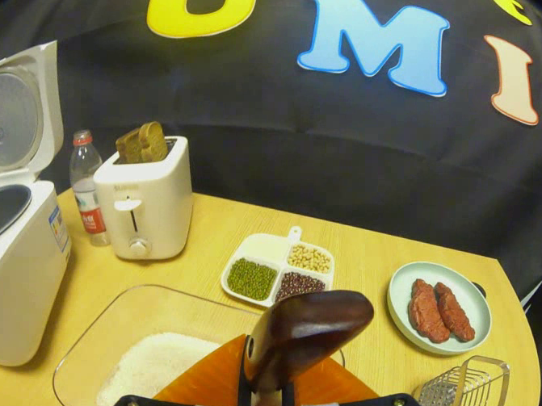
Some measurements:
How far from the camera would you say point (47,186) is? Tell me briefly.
Estimated at 26.4 centimetres.
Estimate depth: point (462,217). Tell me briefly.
Around 55.7 centimetres.
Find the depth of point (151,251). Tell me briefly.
It's roughly 35.9 centimetres from the lens.
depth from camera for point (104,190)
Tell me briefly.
I'd estimate 29.7 centimetres.
